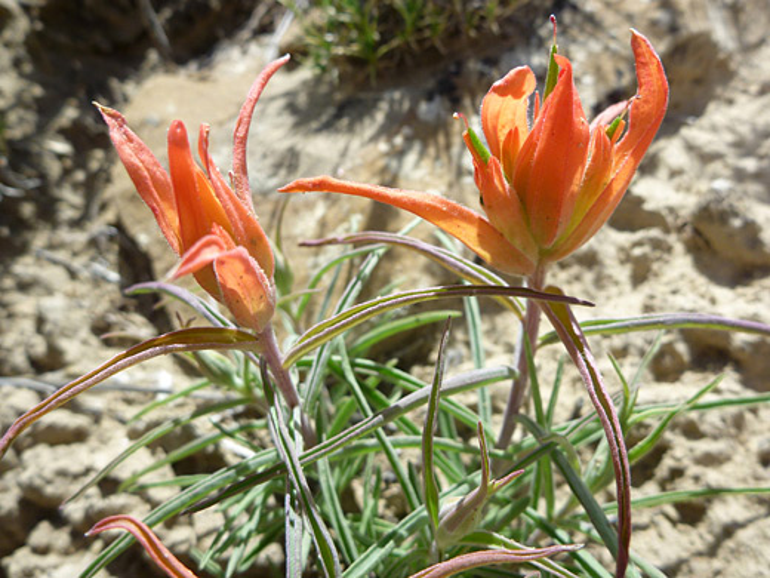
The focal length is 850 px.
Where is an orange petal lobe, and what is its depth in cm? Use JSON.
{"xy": [436, 215], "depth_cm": 11.1}
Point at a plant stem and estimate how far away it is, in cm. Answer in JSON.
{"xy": [521, 362], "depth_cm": 13.3}
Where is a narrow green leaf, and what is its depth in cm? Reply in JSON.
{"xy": [397, 303], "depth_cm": 11.0}
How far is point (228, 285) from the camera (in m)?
0.107
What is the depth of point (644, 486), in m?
0.163
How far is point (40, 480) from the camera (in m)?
0.172
